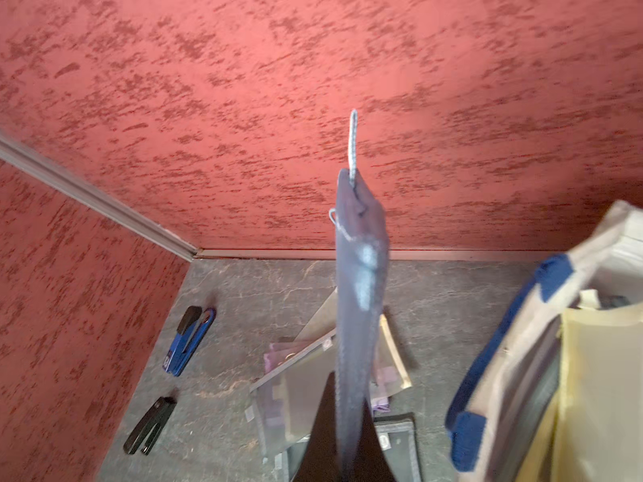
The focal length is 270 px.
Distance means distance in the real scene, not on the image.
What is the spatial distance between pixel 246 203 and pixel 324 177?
20.4cm

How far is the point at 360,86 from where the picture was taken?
269mm

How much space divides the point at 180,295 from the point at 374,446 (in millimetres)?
853

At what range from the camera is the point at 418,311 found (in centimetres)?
48.0

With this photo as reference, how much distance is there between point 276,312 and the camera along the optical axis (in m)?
0.622

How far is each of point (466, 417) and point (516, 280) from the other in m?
0.309

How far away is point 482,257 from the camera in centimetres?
47.2

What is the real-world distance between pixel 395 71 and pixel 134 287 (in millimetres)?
829

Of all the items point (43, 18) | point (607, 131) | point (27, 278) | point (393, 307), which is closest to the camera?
point (607, 131)

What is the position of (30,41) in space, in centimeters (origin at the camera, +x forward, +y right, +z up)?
(33.0, -33.7, 21.7)

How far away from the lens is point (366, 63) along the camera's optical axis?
0.248 meters

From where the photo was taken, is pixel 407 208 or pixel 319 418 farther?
pixel 407 208

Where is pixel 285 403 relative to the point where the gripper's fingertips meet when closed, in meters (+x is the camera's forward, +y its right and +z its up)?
(0.393, -0.069, -0.219)

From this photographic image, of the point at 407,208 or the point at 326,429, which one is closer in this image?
the point at 326,429

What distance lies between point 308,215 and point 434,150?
272mm

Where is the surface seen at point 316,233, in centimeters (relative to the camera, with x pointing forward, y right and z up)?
(58.6, -0.9, 1.7)

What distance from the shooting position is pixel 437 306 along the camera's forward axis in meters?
0.468

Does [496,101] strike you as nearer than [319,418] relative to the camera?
No

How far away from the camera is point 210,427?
0.565 m

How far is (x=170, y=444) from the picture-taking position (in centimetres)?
59.1

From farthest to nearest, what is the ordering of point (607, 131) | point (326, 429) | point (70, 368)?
point (70, 368)
point (607, 131)
point (326, 429)

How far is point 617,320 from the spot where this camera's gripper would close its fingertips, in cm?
25.6

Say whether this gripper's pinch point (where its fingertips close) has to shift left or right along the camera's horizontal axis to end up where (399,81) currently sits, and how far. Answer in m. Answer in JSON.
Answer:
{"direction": "right", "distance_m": 0.070}

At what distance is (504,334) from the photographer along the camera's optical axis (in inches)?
8.99

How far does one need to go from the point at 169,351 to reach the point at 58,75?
0.528 meters

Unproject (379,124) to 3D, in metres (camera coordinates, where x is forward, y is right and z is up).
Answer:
(0.302, 0.067, 0.124)

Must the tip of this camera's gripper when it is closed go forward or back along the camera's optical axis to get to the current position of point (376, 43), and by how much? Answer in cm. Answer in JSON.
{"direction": "forward", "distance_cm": 13.5}
